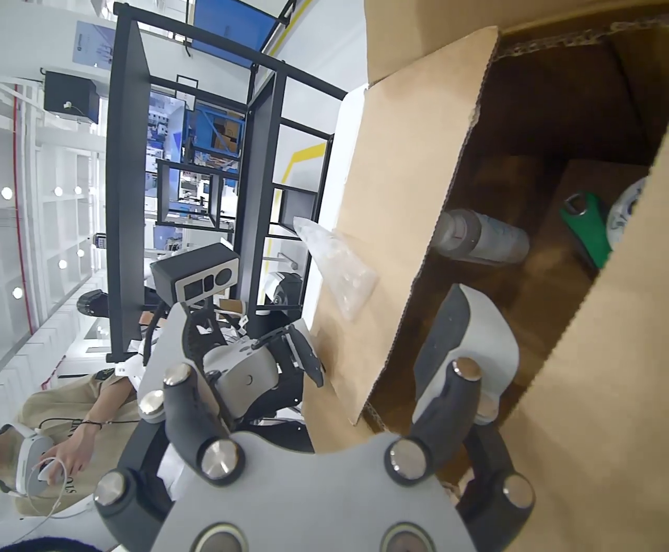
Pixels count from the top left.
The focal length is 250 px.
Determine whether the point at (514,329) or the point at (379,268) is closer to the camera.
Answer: Closer: the point at (379,268)
